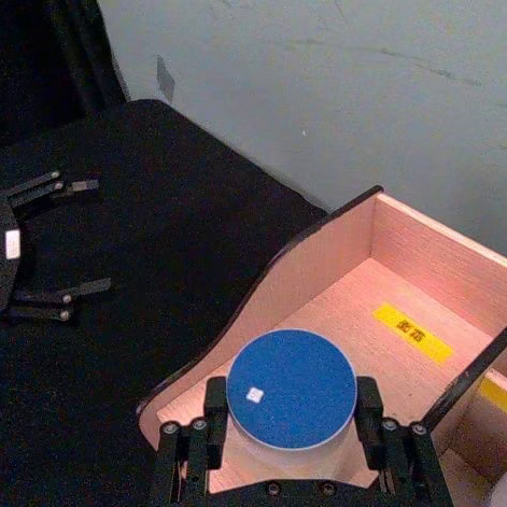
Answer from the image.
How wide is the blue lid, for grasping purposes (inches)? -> I'd say 1.8 inches.
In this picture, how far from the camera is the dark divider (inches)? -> 7.1 inches or so.
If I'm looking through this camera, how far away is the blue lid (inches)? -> Around 6.0 inches.
